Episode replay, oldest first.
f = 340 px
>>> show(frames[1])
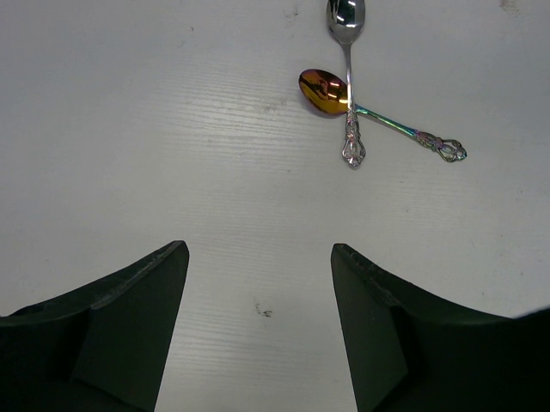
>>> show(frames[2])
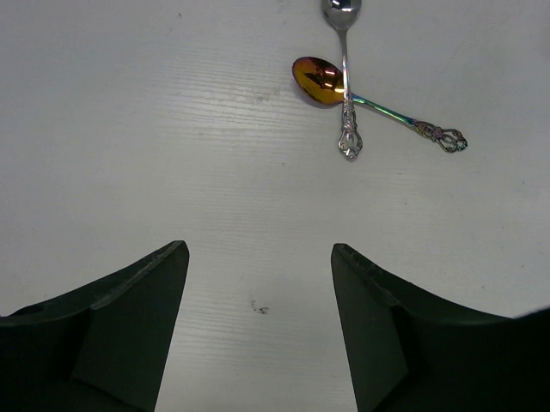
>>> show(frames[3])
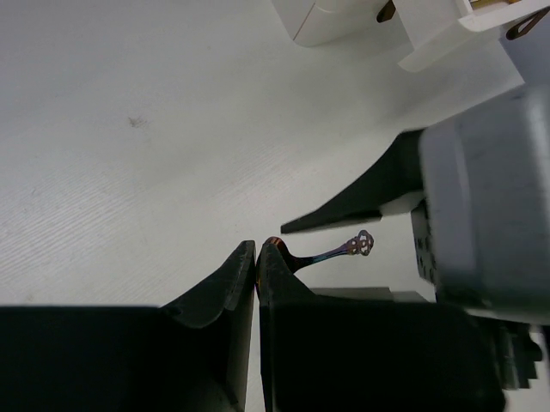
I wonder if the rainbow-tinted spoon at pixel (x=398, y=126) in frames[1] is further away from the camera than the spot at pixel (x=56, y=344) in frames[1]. yes
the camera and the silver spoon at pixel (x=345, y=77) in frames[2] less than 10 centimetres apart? no
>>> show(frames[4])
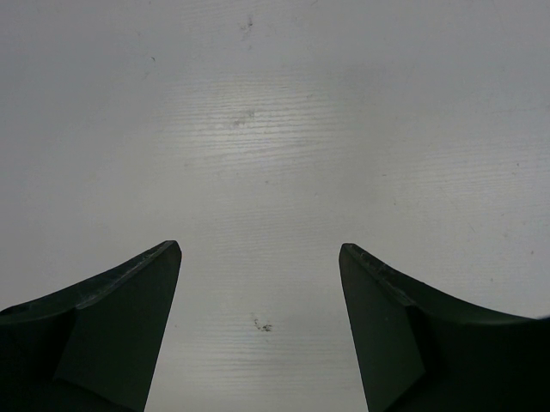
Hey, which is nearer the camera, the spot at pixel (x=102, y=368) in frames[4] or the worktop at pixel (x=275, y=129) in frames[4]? the spot at pixel (x=102, y=368) in frames[4]
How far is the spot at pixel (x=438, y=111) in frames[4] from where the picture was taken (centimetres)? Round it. 28 centimetres
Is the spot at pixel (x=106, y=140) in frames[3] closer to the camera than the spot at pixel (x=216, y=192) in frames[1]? no
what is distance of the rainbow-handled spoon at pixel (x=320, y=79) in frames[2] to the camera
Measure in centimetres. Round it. 27 centimetres
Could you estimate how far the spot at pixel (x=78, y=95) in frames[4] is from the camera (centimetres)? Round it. 32 centimetres
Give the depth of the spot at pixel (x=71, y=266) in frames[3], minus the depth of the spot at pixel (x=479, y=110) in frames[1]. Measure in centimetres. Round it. 6 centimetres
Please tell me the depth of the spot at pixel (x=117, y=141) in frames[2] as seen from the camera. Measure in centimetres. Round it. 29 centimetres
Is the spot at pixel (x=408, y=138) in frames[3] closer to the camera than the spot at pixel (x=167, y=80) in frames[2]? yes
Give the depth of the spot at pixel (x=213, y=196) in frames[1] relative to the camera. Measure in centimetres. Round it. 30 centimetres
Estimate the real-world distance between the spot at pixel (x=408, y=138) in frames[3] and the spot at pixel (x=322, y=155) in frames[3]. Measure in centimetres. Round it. 35 centimetres
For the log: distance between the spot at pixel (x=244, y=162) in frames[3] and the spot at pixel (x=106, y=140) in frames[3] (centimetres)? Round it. 16 centimetres
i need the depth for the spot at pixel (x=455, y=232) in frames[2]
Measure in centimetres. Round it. 29 centimetres
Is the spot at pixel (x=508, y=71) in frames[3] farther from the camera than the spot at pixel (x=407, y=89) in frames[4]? yes
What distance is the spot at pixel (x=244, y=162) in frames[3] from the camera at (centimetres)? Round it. 43 centimetres
